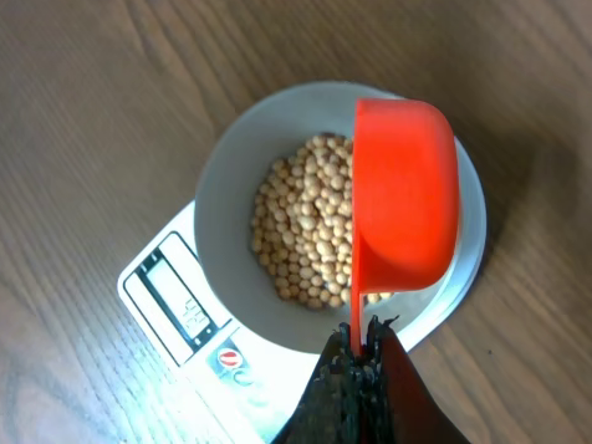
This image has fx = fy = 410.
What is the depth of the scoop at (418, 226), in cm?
11.1
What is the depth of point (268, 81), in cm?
27.5
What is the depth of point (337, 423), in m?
0.064
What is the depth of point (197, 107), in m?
0.280
